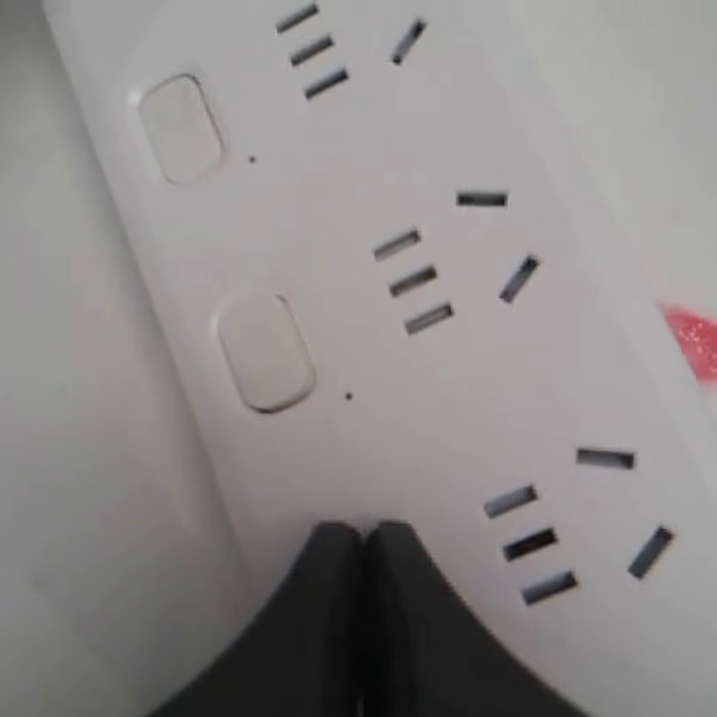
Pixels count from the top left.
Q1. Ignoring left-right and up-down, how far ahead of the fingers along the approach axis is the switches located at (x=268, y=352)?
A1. Roughly 26 millimetres.

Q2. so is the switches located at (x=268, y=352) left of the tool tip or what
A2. Yep.

